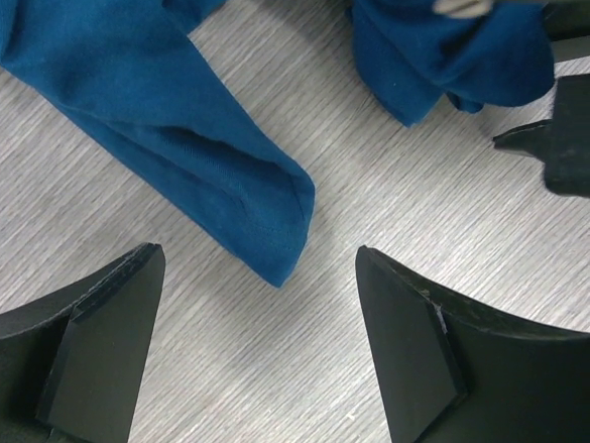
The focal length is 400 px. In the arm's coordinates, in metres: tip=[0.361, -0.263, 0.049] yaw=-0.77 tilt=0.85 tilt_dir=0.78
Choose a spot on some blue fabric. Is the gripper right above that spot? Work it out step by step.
Blue fabric: at (89, 29)
Spot straight below the gripper: (258, 244)
Offset right in the picture ≈ -0.059 m
Offset up in the picture ≈ 0.079 m
Picture right, in the arm's axes = (cos(yaw), sin(yaw)) = (cos(-0.77), sin(-0.77)) = (0.718, -0.696)
Picture up, in the arm's axes = (-sin(yaw), cos(yaw)) = (0.696, 0.718)
Move = offset right × picture right + offset up × picture up = -0.059 × (0.718, -0.696) + 0.079 × (0.696, 0.718) = (0.013, 0.098) m
Target = tip + move = (0.361, -0.263) + (0.013, 0.098) = (0.374, -0.165) m
Distance to move = √(0.013² + 0.098²) = 0.099 m
Lined up (within 0.02 m)? 0.099 ≥ 0.02, so no
